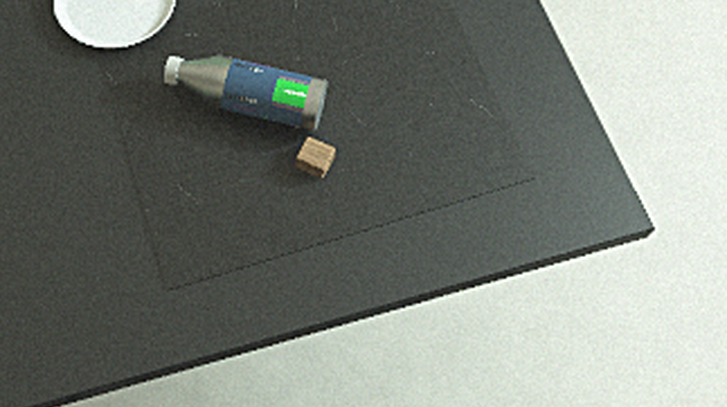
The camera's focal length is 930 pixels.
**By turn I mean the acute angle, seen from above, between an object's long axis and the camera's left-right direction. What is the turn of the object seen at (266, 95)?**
13°

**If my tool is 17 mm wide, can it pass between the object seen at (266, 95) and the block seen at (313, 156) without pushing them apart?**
Nope

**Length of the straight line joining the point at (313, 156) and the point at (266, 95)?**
81 mm

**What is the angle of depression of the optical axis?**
66°

